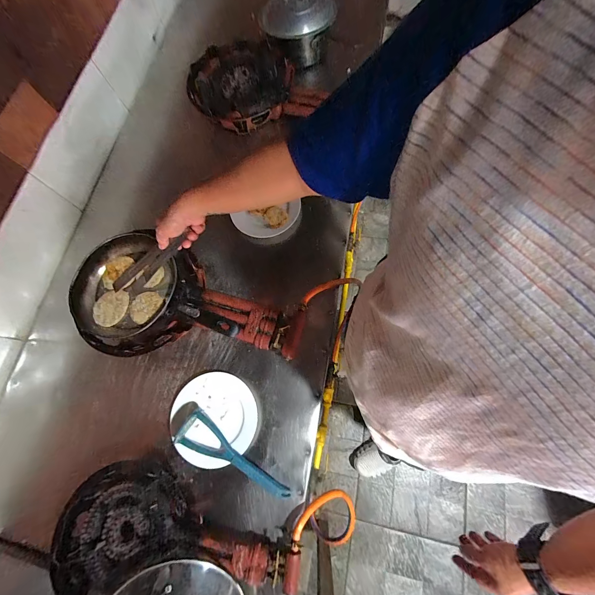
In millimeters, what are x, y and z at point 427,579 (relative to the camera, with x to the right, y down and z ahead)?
(460, 1000, 1029)

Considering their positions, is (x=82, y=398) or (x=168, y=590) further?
(x=82, y=398)

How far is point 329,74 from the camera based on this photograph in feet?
3.281

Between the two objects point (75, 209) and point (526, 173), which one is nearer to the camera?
point (526, 173)

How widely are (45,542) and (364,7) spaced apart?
1.947m

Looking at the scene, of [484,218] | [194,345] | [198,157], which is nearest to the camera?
[484,218]

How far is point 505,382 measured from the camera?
0.667ft

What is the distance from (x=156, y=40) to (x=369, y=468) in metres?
1.727

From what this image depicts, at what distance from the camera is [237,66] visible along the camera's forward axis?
2.678 feet

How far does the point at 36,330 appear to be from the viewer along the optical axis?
0.842m

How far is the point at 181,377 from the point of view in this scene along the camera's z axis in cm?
72.6

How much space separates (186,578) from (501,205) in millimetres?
739

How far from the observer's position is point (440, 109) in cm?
19.0

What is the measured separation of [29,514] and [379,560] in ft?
3.584

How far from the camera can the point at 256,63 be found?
0.821 m

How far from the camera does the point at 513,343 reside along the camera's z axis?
0.625ft

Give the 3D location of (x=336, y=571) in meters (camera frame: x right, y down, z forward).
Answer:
(0.140, 0.990, 1.048)

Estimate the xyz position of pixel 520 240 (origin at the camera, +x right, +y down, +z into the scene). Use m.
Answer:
(0.133, -0.034, 0.173)

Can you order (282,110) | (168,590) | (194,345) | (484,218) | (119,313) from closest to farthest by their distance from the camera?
(484,218), (168,590), (119,313), (194,345), (282,110)

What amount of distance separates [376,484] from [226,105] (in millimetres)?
1436

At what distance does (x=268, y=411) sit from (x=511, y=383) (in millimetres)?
556

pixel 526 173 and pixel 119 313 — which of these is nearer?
pixel 526 173

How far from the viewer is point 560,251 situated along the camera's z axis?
161 mm
